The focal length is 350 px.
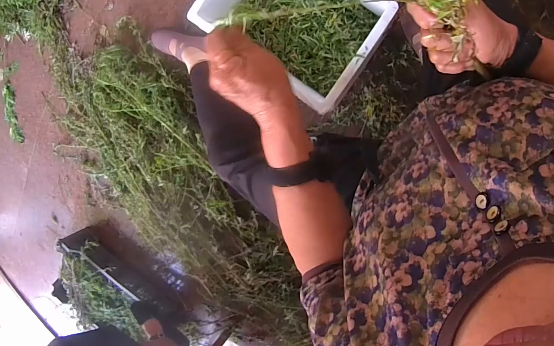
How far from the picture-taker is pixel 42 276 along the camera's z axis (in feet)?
4.937

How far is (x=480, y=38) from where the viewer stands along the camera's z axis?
0.896 ft

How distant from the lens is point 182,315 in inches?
47.34

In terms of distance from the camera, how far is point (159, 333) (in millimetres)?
1003

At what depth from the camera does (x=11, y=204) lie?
1459 millimetres

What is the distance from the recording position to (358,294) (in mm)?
285

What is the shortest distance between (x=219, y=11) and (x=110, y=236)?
95.1 cm

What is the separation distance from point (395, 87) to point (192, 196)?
0.612 m

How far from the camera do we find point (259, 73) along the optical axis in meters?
0.309

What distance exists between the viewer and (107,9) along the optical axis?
3.410 feet

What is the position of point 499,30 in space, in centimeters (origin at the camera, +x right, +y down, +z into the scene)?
(22.3, -12.6, 26.9)

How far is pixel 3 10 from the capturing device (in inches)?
45.44

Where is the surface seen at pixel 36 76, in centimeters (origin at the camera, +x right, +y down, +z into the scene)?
(-104.1, -37.1, 119.5)

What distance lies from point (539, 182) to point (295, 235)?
0.837ft

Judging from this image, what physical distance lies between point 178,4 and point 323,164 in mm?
762

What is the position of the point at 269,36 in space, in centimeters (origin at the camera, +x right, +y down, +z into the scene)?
(-1.6, -33.8, 81.2)
